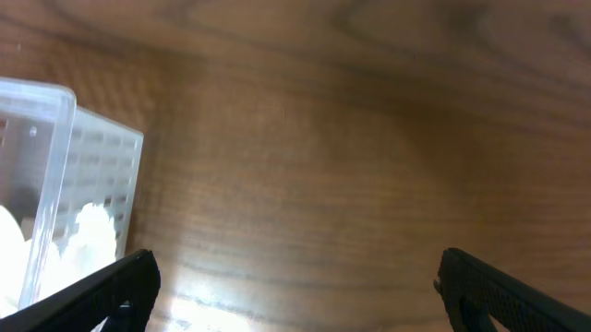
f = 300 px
### what's the in-plane offset to the white container seen at (70,151) from the tool tip's line
left 0.118 meters, then up 0.012 meters

### remaining end effector advance to the white container seen at (70,151)?
~0.073 meters

